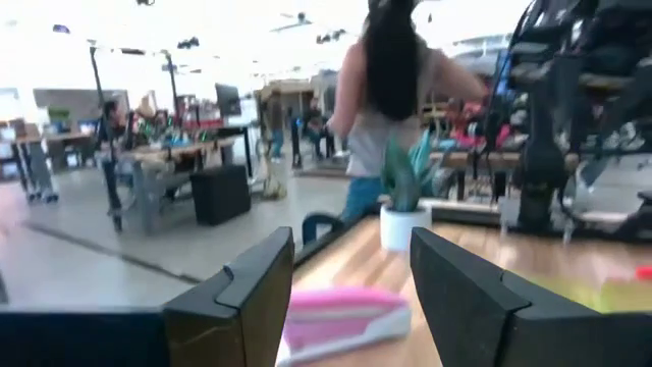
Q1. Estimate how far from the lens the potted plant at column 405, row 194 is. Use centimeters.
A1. approx. 60.4 cm

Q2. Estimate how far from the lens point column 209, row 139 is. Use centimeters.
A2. approx. 373.5 cm

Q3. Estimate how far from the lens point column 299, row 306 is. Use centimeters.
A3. approx. 34.8 cm

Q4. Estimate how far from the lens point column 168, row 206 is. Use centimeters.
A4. approx. 403.9 cm

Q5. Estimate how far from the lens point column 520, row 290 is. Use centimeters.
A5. approx. 6.6 cm

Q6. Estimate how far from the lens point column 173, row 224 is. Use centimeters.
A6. approx. 347.4 cm

